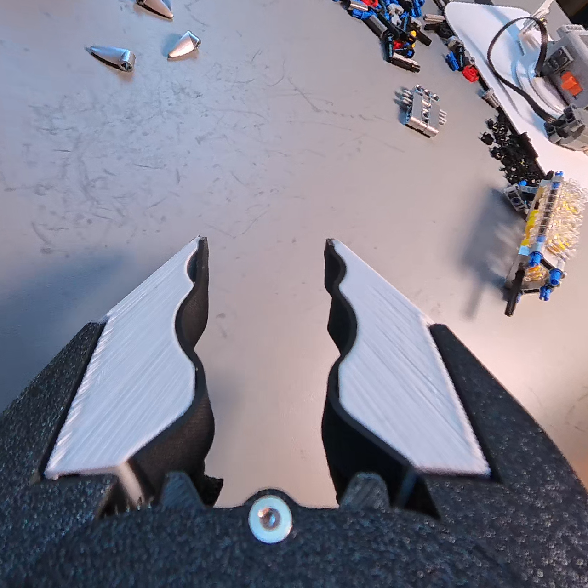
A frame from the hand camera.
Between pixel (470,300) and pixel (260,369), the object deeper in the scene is pixel (470,300).
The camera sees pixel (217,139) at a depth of 20.3 cm.
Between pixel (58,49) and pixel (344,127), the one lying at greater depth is pixel (344,127).
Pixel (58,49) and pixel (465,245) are 26.8 cm apart.
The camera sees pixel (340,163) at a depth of 23.6 cm.
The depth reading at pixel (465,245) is 25.9 cm.
